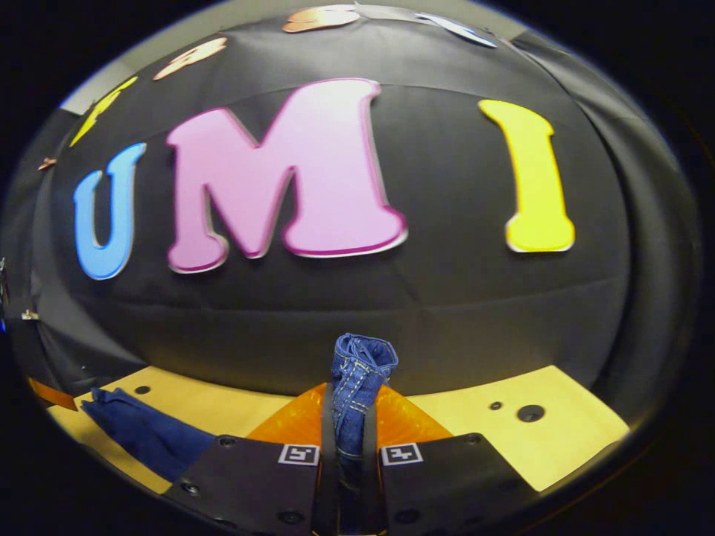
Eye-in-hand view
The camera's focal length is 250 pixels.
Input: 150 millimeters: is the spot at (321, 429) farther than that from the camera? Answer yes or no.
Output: No.
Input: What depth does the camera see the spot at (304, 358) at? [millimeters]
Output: 425 millimeters.
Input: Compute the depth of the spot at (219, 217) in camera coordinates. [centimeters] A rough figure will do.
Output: 34 centimeters.
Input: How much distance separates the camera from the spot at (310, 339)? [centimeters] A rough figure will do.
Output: 41 centimeters.
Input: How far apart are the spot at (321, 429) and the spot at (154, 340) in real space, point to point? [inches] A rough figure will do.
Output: 25 inches.
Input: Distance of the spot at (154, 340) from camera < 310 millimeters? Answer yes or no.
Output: No.
